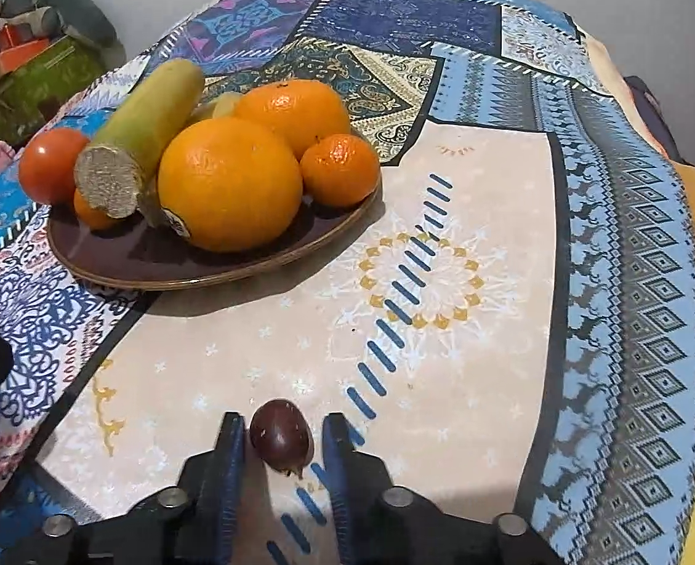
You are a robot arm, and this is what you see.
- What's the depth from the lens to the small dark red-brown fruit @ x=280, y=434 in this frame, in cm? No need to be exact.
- 11cm, roughly.
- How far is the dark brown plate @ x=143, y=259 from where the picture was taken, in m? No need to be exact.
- Close to 0.16m.
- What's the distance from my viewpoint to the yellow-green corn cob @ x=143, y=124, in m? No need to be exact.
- It's 0.13m away.
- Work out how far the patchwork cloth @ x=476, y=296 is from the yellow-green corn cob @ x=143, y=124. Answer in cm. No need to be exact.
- About 15cm.
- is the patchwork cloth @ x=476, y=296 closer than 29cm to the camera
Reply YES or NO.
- YES
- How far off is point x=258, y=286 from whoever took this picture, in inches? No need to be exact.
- About 6in.
